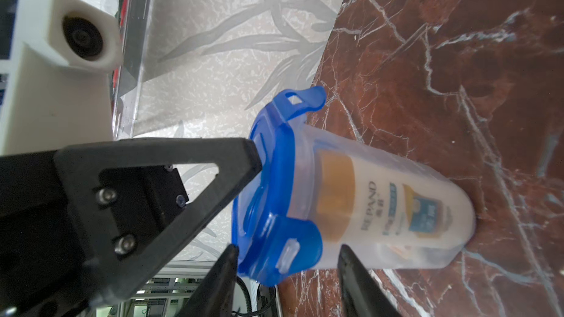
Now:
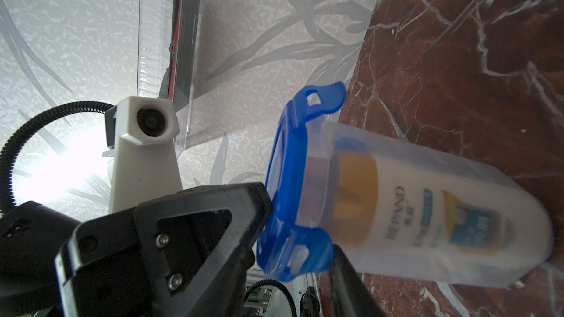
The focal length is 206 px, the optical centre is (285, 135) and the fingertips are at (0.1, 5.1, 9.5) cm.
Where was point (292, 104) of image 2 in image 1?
[272, 102]
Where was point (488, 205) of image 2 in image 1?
[434, 196]
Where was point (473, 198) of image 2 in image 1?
[424, 190]
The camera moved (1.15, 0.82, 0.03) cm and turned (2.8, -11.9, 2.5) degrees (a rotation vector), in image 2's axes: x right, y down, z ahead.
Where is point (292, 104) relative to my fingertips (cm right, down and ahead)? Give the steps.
In image 1: (272, 102)
Lens distortion: small
With the camera's turn undone = (272, 102) rotated by (-2.8, 11.9, -2.5) degrees = (314, 112)
Shift in x = 314 - 292 = 22 px
Pixels from centre = 314 - 285 = 29 px
Depth = (focal length * move right - pixels from centre * move ahead) / shift = (206 * 1.15 - 29 * 0.03) / 22 = (236.9 - 0.87) / 22 = 236.03 / 22 = 10.7 cm
Right of the camera = (x - centre x) * depth / focal length = (292 - 285) * 10.7 / 206 = 0.4 cm
Down from the camera = (y - centre y) * depth / focal length = (104 - 135) * 10.7 / 206 = -1.6 cm
From the fingertips = (right, down, depth) - fingertips = (0.4, -1.6, 10.7) - (0.1, 5.1, 9.5) = (0.3, -6.7, 1.2) cm
If I closed now, would that point be between the fingertips? no
